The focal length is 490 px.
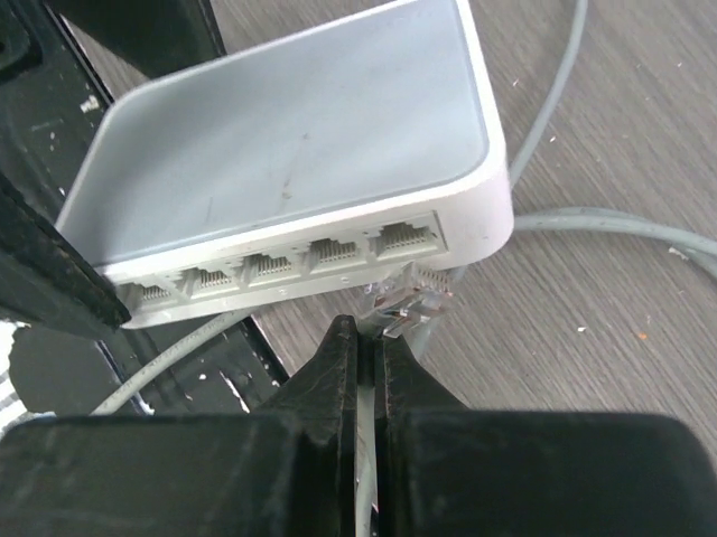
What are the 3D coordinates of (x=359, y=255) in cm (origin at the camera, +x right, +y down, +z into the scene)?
(0.0, -0.3, 9.7)

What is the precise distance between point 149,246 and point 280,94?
0.151ft

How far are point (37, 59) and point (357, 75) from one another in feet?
0.737

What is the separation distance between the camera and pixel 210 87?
126 mm

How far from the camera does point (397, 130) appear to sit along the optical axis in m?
0.094

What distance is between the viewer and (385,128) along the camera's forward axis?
0.313ft

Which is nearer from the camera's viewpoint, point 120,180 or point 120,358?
point 120,180

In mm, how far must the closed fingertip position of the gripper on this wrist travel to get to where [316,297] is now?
87

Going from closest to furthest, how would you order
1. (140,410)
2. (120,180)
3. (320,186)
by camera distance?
(320,186) → (120,180) → (140,410)

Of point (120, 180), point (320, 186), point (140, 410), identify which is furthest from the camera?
point (140, 410)

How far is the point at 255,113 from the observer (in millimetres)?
113

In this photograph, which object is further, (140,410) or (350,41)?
(140,410)

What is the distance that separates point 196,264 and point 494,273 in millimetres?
166

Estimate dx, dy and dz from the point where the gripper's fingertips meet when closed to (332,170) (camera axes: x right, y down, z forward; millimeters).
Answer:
(-8, -39, -55)

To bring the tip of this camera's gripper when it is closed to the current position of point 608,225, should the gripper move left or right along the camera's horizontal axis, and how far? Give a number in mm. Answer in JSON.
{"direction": "right", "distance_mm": 119}

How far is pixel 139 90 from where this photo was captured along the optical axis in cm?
13.6

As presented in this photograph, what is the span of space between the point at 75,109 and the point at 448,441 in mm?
277

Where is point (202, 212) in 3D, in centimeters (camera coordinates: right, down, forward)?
(-3.2, -1.1, 10.0)

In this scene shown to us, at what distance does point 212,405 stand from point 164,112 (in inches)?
5.78

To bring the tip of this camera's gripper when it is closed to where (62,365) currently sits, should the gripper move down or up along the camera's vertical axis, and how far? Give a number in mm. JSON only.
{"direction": "down", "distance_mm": 25}

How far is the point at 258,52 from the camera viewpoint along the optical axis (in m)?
0.128

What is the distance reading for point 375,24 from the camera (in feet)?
0.387

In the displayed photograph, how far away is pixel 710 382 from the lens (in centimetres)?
22.1

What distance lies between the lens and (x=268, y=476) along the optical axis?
0.110 ft

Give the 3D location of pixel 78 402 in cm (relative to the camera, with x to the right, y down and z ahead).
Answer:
(-12.9, 6.2, 22.7)

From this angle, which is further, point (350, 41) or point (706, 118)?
point (706, 118)
